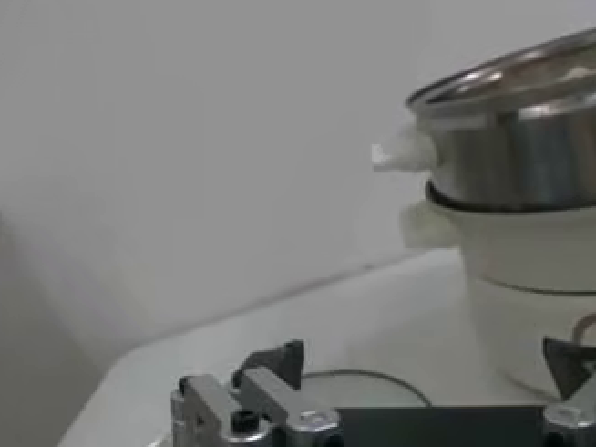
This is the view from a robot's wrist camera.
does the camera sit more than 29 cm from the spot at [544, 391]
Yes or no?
yes
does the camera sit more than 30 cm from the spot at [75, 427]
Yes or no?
yes
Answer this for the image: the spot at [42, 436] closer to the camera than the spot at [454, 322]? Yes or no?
no
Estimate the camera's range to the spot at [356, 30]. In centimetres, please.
roughly 70.8 cm
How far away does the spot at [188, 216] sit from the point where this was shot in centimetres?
roughly 78.5 cm
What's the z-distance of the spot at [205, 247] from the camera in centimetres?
roughly 79.4 cm
